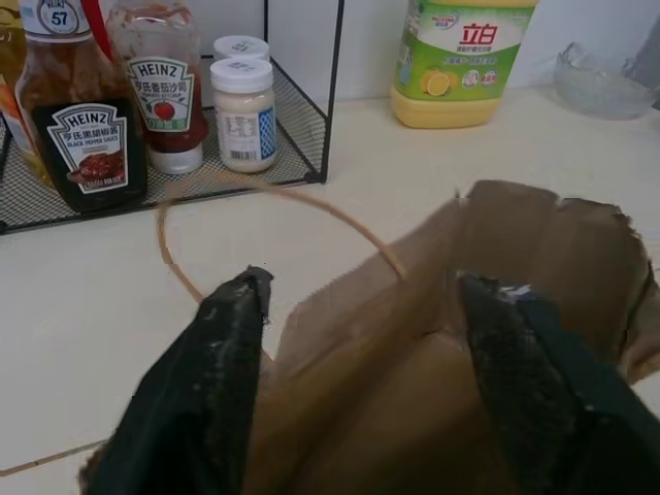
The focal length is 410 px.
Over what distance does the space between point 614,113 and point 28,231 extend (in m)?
0.764

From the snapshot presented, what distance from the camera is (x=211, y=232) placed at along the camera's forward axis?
357 mm

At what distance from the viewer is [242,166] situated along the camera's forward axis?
1.374ft

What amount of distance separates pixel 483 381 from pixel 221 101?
0.359 metres

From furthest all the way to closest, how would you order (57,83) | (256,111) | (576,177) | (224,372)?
(576,177) > (256,111) > (57,83) > (224,372)

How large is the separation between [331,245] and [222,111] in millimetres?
165

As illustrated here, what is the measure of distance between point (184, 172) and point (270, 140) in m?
0.093

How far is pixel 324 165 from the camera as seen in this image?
415 mm

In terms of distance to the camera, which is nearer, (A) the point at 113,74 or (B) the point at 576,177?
(A) the point at 113,74

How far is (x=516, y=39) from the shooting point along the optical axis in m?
0.474

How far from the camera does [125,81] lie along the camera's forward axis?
0.323m

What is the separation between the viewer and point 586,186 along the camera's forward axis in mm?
468

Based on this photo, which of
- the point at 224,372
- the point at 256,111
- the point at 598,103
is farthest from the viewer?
the point at 598,103

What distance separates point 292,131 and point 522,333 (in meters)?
0.467

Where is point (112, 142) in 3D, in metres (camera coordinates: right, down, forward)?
(-0.175, -0.085, 0.328)

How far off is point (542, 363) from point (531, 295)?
2.2 centimetres

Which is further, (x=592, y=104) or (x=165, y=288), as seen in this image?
(x=592, y=104)

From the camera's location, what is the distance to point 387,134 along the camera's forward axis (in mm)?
521

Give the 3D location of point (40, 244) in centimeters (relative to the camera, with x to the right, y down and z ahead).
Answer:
(-23.4, -0.2, 32.8)

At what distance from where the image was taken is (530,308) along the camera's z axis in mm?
78

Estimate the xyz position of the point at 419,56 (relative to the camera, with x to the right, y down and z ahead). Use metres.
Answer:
(0.105, -0.223, 0.470)

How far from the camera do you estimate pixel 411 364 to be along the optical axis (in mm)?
246

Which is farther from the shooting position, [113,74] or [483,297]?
[113,74]
